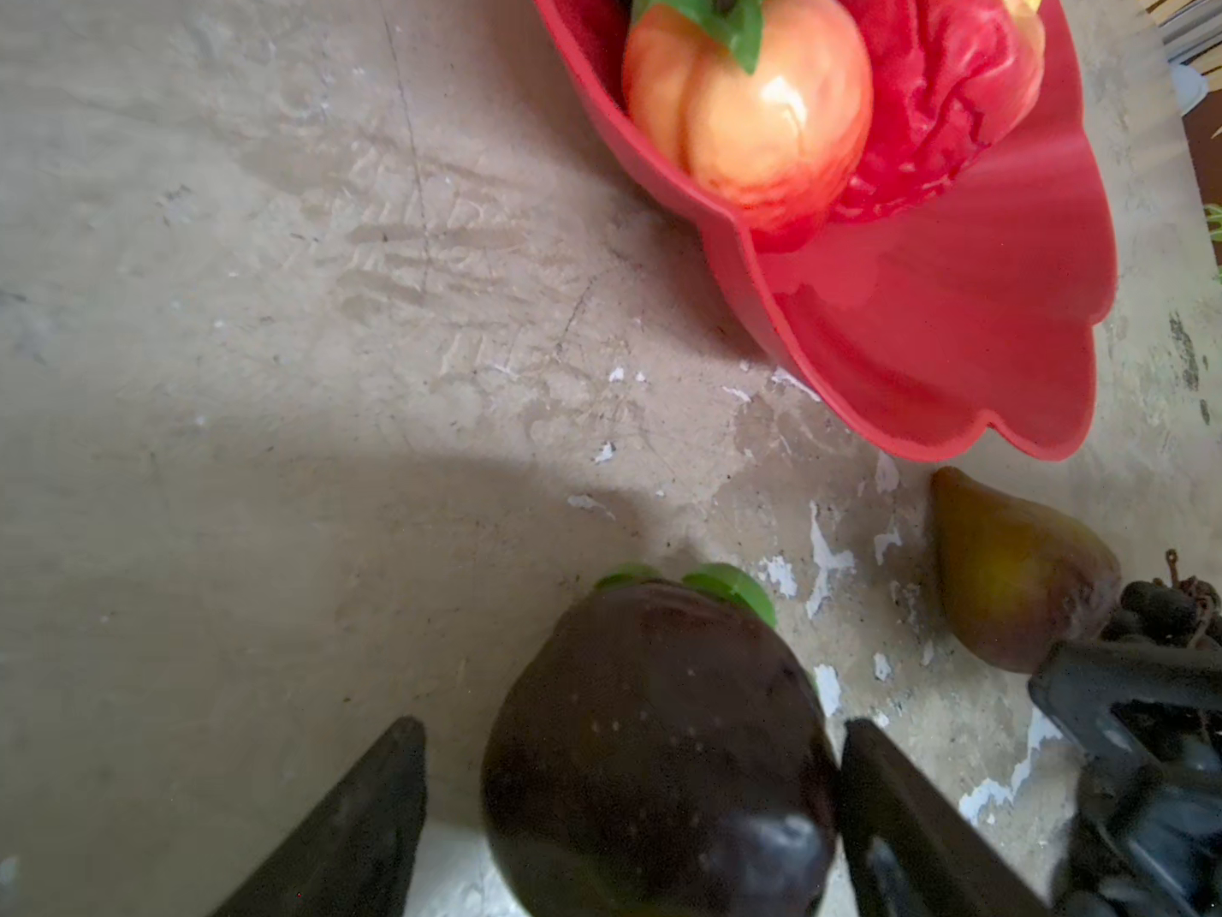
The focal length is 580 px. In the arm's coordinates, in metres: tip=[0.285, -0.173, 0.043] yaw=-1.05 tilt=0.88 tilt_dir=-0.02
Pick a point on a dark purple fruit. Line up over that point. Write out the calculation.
Dark purple fruit: pixel (659, 768)
Where the gripper would land: (626, 763)
Error right in the picture ≈ -0.004 m
Error up in the picture ≈ 0.002 m
Picture right, in the arm's axes = (cos(yaw), sin(yaw)) = (cos(-1.05), sin(-1.05)) = (0.498, -0.867)
Picture up, in the arm's axes = (-sin(yaw), cos(yaw)) = (0.867, 0.498)
Move = error right × picture right + error up × picture up = -0.004 × (0.498, -0.867) + 0.002 × (0.867, 0.498) = (0.000, 0.004) m
New position = tip + move = (0.285, -0.173) + (0.000, 0.004) = (0.285, -0.169) m
Distance to move = √(0.000² + 0.004²) = 0.004 m
Already lined up (within 0.02 m)? 0.004 < 0.02, so yes
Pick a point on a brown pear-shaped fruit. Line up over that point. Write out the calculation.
Brown pear-shaped fruit: pixel (1014, 580)
Where the gripper would land: (626, 763)
Error right in the picture ≈ 0.141 m
Error up in the picture ≈ 0.027 m
Picture right, in the arm's axes = (cos(yaw), sin(yaw)) = (cos(-1.05), sin(-1.05)) = (0.498, -0.867)
Picture up, in the arm's axes = (-sin(yaw), cos(yaw)) = (0.867, 0.498)
Move = error right × picture right + error up × picture up = 0.141 × (0.498, -0.867) + 0.027 × (0.867, 0.498) = (0.094, -0.109) m
New position = tip + move = (0.285, -0.173) + (0.094, -0.109) = (0.379, -0.282) m
Distance to move = √(0.094² + (-0.109)²) = 0.144 m
Already lined up (within 0.02 m)? 0.144 ≥ 0.02, so no
